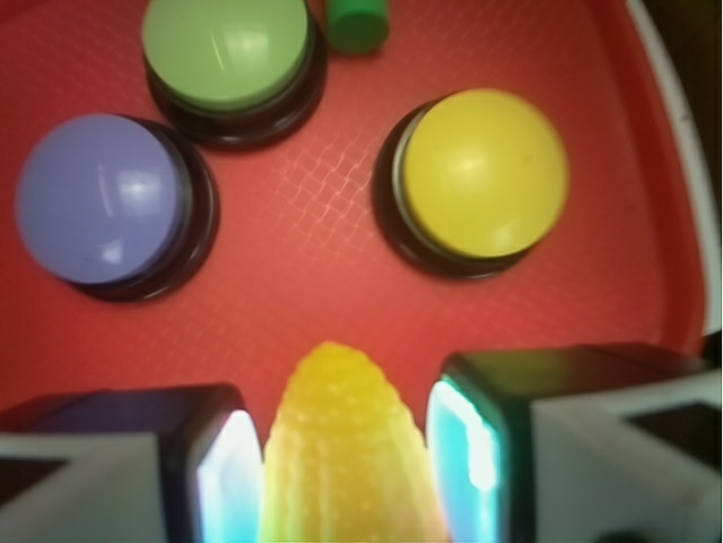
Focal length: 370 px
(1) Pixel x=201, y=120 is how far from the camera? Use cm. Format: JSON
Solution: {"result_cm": 16.1}
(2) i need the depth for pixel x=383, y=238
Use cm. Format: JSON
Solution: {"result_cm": 18.2}
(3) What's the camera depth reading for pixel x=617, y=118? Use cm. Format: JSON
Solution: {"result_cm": 19.4}
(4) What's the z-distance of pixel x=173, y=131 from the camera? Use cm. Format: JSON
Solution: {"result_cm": 17.2}
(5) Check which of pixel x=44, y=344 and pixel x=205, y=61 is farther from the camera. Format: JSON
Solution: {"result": "pixel x=44, y=344"}
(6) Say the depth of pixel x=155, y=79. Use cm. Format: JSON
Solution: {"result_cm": 15.5}
